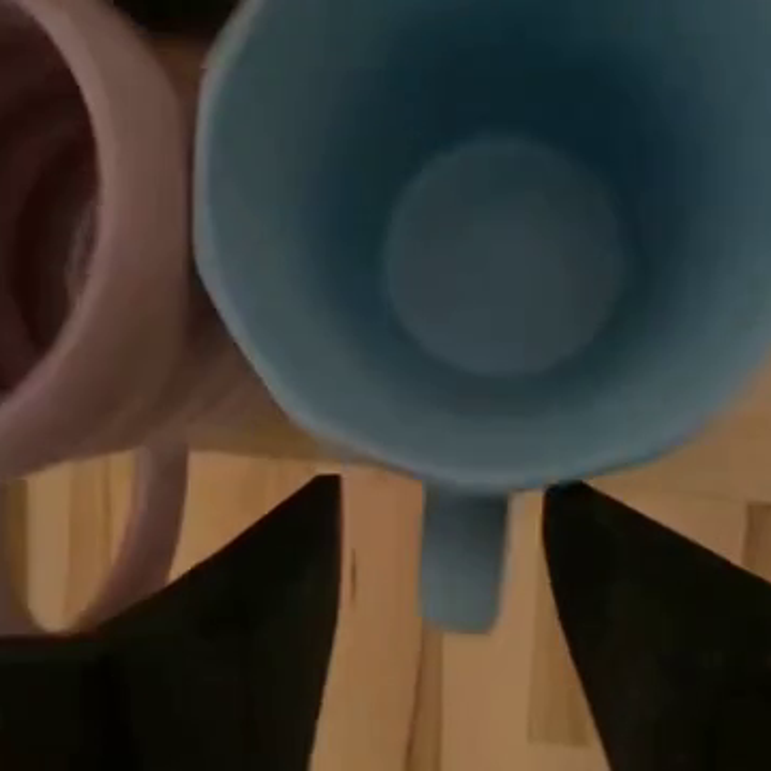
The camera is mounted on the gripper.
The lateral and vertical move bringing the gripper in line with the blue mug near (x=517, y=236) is 0.015 meters to the right and 0.037 meters up.
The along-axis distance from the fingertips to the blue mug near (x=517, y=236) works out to 0.048 meters.
